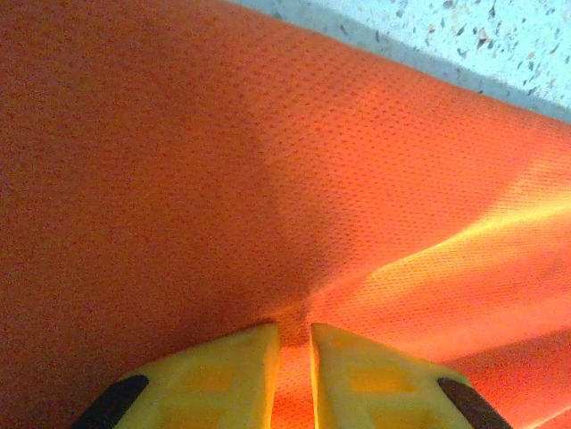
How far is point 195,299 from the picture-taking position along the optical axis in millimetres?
77

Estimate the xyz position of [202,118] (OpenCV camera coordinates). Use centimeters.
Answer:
(-1.5, -1.8, 6.5)

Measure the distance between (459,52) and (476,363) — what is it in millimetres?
122

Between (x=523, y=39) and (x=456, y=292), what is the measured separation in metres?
0.08

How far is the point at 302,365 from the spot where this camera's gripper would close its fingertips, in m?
0.01

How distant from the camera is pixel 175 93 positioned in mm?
62

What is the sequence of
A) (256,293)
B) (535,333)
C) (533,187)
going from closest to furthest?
(256,293) < (533,187) < (535,333)

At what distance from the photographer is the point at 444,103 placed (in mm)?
86

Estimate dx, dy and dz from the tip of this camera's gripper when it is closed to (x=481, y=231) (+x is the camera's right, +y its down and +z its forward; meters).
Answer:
(0.063, -0.028, 0.021)

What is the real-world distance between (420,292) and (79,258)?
0.317 feet

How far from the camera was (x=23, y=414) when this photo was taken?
0.07 metres

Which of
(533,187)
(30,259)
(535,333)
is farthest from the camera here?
(535,333)

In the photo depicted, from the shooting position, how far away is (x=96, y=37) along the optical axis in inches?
2.16

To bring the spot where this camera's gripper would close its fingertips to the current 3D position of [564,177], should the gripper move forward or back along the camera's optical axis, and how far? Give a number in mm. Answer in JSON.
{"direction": "forward", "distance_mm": 20}

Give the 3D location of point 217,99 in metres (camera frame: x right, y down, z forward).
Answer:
(-0.013, -0.021, 0.064)

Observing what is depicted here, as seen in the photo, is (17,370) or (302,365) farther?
(302,365)

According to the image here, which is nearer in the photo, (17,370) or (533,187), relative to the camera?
(17,370)

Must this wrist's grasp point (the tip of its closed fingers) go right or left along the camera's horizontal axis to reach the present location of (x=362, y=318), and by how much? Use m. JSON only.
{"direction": "right", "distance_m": 0.022}

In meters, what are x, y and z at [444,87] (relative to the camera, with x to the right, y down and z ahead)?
(0.040, -0.031, 0.085)

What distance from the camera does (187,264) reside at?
7.4 centimetres

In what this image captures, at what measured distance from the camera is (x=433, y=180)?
92 millimetres

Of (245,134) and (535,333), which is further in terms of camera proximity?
(535,333)

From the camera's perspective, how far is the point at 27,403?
0.07 metres

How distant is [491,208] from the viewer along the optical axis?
4.19 inches

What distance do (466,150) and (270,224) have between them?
0.06m

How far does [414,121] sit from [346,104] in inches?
0.80
